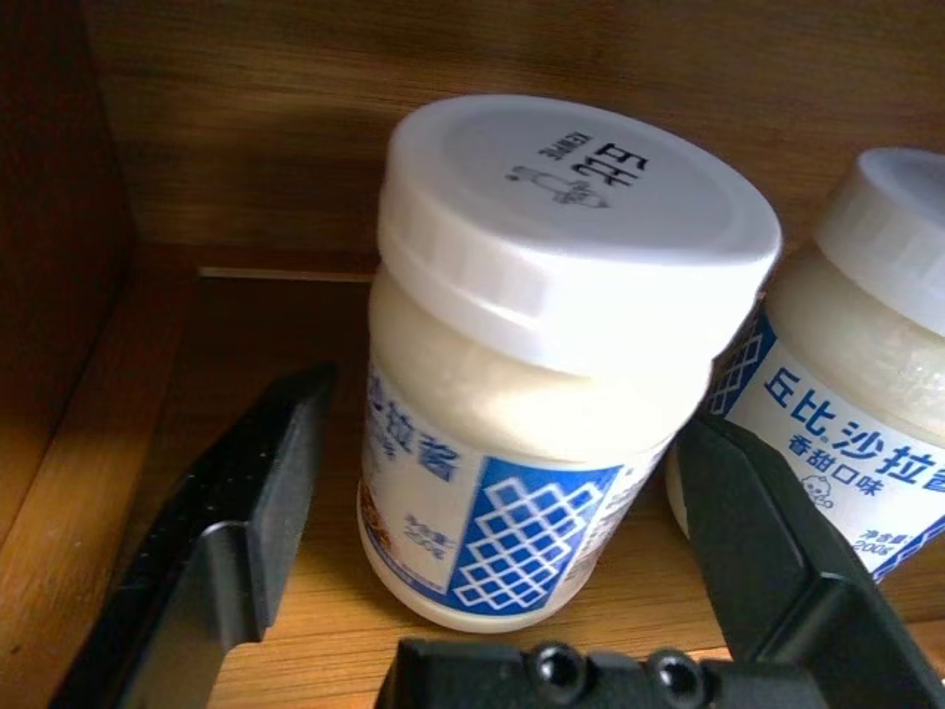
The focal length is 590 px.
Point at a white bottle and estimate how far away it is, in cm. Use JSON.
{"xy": [576, 257], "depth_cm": 6.8}
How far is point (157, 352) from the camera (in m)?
0.18
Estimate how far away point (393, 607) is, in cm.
12.8
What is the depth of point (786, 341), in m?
0.12
